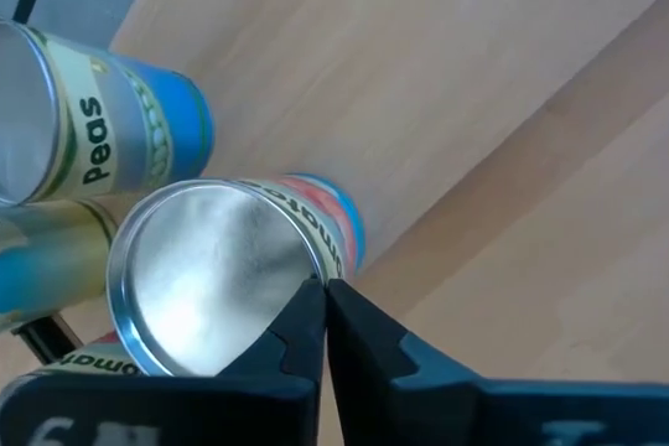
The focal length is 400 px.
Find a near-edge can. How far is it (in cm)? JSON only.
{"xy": [67, 123], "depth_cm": 13.6}
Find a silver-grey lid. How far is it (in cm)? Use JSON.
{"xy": [211, 264], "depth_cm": 13.0}
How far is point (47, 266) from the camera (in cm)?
20.7
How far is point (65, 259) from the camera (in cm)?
21.7
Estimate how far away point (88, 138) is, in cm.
14.5
